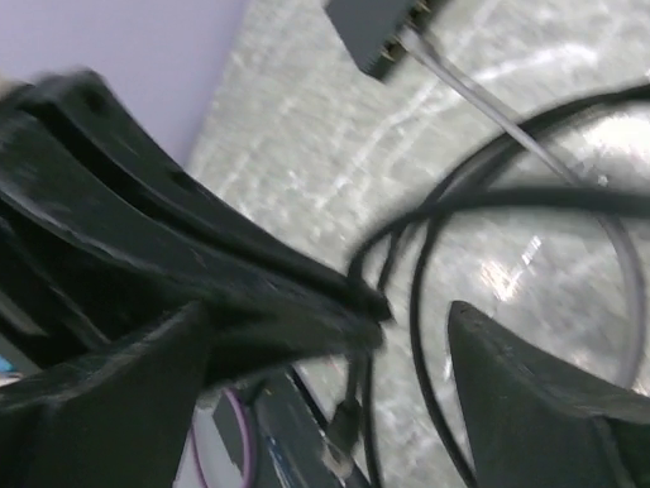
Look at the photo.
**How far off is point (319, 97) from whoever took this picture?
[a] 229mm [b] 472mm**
[b] 472mm

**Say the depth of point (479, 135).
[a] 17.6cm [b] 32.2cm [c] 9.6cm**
[b] 32.2cm

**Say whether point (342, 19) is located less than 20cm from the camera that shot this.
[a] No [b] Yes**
[a] No

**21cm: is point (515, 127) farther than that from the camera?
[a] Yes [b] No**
[a] Yes

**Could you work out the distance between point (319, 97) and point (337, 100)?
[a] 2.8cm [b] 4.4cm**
[a] 2.8cm

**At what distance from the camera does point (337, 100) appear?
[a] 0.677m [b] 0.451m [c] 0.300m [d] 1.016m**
[b] 0.451m

